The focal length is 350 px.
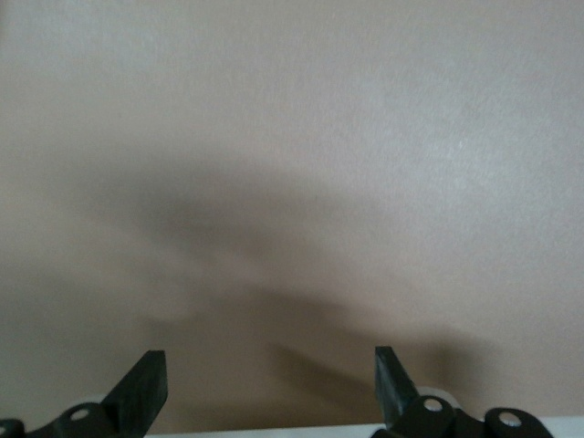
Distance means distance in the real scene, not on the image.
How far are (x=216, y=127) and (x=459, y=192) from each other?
136 millimetres

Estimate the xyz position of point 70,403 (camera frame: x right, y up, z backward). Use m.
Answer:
(-0.148, -0.120, -0.232)

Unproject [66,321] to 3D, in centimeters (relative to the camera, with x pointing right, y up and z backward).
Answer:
(-14.5, -6.3, -22.2)

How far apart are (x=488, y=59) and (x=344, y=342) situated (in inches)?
6.73

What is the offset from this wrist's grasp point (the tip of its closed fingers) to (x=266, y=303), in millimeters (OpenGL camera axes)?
(-6, 15, -44)

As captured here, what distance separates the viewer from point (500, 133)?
0.18 metres

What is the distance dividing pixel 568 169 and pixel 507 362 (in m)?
0.11

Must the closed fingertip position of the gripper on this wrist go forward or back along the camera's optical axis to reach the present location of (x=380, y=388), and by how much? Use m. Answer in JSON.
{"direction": "back", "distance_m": 0.026}

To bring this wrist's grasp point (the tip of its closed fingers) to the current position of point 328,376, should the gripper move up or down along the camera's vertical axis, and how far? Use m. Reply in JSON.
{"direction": "down", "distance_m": 0.030}

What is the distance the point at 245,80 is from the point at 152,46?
5.4 cm

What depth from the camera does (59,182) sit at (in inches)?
8.17

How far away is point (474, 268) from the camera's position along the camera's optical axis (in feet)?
0.64

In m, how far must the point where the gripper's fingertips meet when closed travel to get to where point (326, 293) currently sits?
0.05

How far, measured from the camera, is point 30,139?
20.5 centimetres

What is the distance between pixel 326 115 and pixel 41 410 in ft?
0.87

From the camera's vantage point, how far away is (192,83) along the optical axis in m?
0.19

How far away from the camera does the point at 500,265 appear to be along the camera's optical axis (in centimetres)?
19.3

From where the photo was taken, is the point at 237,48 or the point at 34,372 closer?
the point at 237,48

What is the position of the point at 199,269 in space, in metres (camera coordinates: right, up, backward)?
(-0.056, -0.028, -0.209)

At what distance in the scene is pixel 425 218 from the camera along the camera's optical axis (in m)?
0.19

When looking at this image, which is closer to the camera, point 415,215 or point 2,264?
point 415,215

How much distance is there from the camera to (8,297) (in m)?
0.22

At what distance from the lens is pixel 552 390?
0.661ft

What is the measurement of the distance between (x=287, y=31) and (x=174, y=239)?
0.13 meters

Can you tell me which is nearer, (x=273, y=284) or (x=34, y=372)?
(x=273, y=284)
